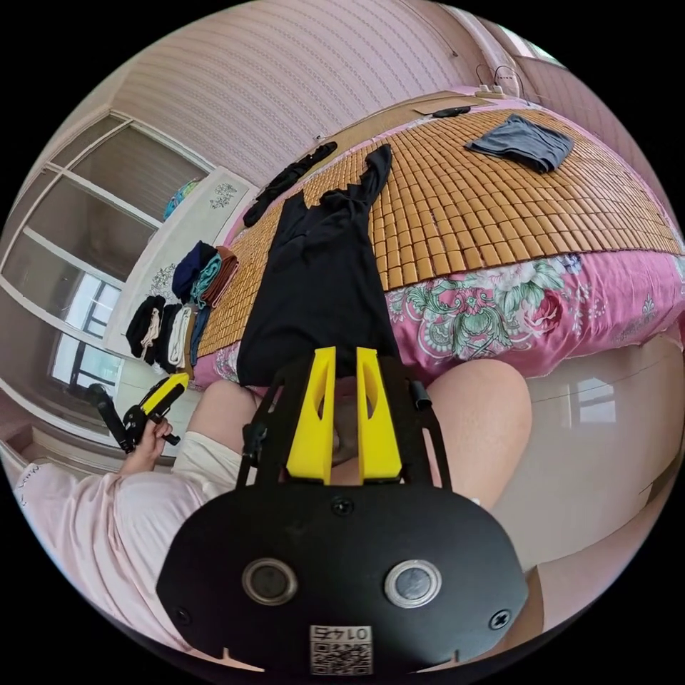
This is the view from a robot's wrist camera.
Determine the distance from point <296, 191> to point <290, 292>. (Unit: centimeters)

It comes to 79.4 centimeters.

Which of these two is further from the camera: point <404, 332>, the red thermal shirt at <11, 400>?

This photo doesn't show any red thermal shirt.

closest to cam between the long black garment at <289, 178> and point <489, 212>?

Looks like point <489, 212>.

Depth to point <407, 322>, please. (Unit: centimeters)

Maybe 28.2 centimeters.

